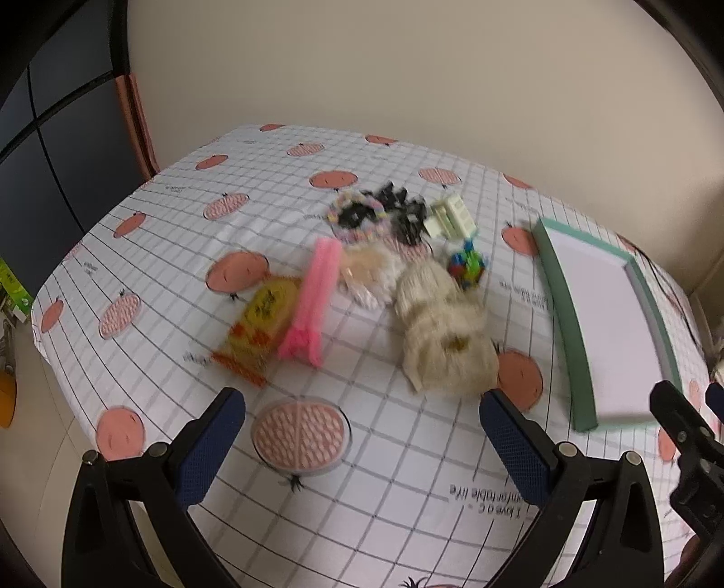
toys visible: 1.
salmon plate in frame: 0.
the spot at <235, 524> depth: 14 centimeters.
